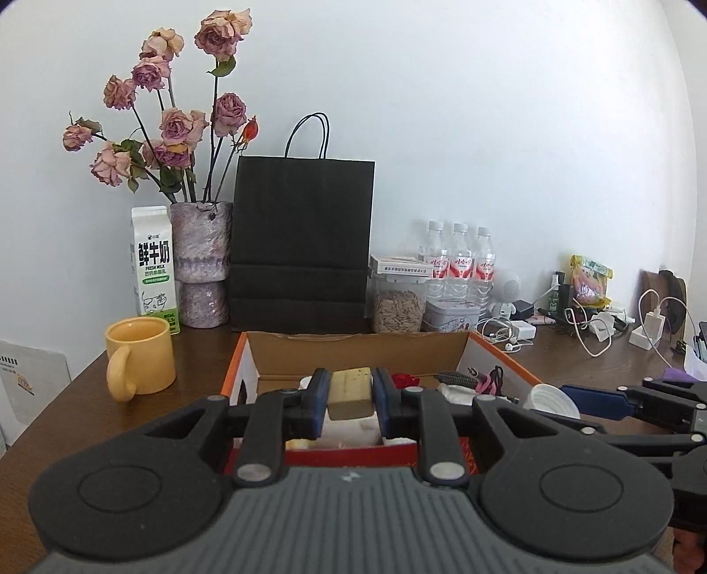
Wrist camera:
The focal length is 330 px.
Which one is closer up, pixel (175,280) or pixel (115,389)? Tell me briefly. I'd say pixel (115,389).
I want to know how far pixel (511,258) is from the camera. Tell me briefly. Somewhere near 77.2 cm.
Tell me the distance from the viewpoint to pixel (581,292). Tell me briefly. Close to 78.6 cm.
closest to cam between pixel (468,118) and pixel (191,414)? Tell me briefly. pixel (191,414)
